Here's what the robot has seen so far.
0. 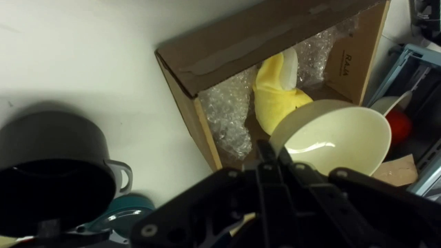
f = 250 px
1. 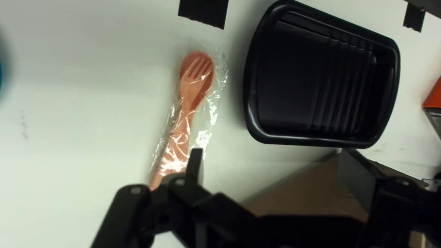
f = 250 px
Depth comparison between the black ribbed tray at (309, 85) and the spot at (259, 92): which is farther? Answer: black ribbed tray at (309, 85)
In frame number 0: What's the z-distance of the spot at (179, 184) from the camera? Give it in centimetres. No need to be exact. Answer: 45
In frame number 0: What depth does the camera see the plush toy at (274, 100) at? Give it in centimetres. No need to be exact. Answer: 33
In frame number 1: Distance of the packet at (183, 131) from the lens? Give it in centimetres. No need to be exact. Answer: 26
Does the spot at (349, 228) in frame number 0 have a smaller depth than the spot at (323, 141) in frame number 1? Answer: yes
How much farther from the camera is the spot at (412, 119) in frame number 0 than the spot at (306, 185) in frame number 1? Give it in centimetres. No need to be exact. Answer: 29
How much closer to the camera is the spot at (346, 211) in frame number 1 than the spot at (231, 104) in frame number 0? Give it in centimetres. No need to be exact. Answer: 7
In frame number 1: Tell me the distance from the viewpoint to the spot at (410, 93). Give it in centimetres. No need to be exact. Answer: 43
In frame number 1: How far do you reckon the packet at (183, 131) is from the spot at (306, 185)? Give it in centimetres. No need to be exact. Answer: 17
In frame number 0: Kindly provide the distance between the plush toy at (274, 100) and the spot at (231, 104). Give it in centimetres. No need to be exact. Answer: 6
